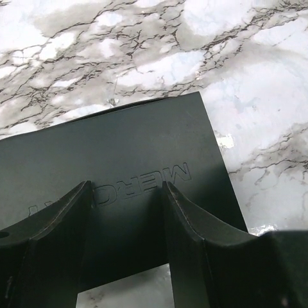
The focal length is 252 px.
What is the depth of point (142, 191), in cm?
15.4
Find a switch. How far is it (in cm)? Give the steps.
Location: (92, 154)
Edges: (77, 120), (119, 269)
Size in pixels = √((119 − 77)² + (269 − 120)²) = 155 px
Physical size ≈ 9.3 cm
Depth = focal length × physical size ÷ size in pixels = 252 × 9.3 ÷ 155 = 15.1 cm
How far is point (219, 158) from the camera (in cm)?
16.2
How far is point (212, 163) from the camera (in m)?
0.161
